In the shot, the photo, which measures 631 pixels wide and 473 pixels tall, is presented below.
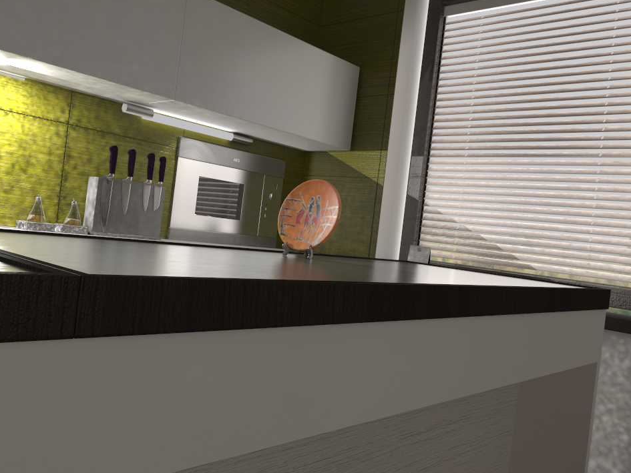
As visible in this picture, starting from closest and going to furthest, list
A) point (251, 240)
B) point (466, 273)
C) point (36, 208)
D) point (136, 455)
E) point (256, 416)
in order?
point (136, 455), point (256, 416), point (466, 273), point (36, 208), point (251, 240)

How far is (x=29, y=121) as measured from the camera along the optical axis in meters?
2.20

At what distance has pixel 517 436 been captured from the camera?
5.57 feet

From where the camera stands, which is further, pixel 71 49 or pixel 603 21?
pixel 603 21

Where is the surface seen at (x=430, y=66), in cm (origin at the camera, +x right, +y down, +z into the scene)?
(57, -85, 295)

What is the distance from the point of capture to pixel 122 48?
2.08 m

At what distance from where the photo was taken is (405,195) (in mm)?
3039

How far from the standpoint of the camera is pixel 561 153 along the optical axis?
252cm

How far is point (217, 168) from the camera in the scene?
9.28ft

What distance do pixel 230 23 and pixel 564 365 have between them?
71.5 inches

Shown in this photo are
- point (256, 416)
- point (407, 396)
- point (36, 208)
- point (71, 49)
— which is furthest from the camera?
point (36, 208)

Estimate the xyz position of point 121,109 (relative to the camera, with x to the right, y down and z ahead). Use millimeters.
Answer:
(-801, -528, 2461)

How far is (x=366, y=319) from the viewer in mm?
798

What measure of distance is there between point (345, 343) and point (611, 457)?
181 centimetres

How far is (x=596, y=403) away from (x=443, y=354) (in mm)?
1517

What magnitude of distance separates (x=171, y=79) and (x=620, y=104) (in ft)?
5.81

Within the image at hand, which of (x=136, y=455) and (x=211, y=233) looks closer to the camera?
(x=136, y=455)

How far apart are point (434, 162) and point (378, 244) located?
50 centimetres

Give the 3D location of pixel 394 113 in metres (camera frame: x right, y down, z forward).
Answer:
(0.39, -0.61, 2.91)

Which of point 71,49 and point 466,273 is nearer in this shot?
point 466,273

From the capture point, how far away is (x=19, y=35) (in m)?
1.84

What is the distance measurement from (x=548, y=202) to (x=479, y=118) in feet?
1.75

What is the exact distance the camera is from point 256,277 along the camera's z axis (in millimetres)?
736
